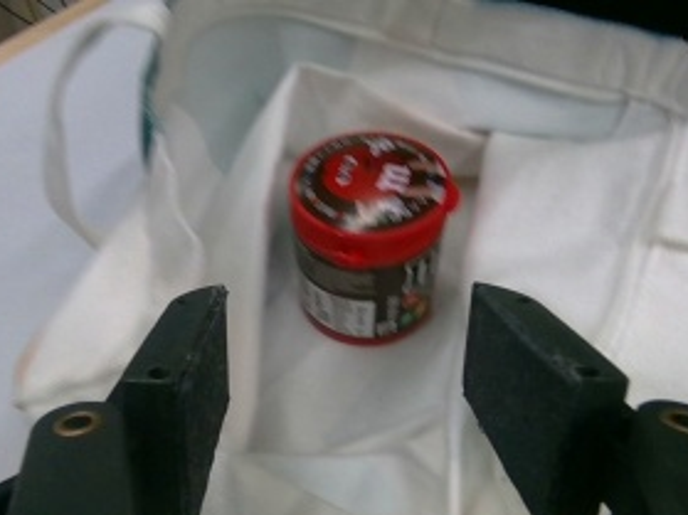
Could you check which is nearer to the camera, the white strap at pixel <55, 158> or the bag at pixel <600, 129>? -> Should be the bag.
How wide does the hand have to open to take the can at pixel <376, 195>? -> I'd estimate 5.5 cm.
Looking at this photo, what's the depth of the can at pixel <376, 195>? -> About 20.1 cm.
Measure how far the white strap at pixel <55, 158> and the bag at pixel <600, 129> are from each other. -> Looks like 31.9 cm.
